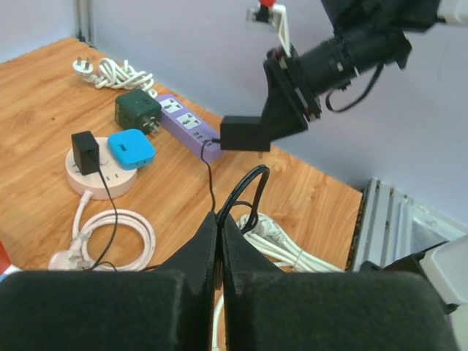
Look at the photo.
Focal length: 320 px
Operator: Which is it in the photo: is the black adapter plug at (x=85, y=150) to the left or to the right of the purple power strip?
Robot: Left
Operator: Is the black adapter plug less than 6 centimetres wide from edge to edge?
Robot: Yes
